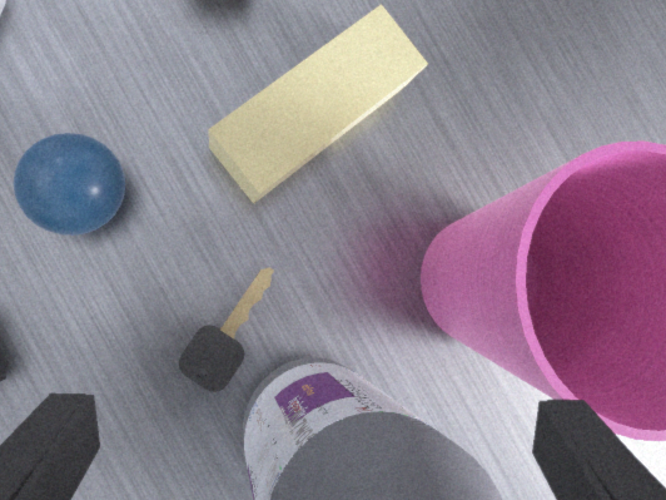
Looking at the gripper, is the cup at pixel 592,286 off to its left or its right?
Right.
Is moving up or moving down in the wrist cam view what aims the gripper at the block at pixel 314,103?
Up.
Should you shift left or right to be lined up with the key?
Left.
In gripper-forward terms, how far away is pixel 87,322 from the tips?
Around 97 mm.
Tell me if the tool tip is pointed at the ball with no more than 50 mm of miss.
No.
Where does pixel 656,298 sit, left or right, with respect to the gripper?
Right.
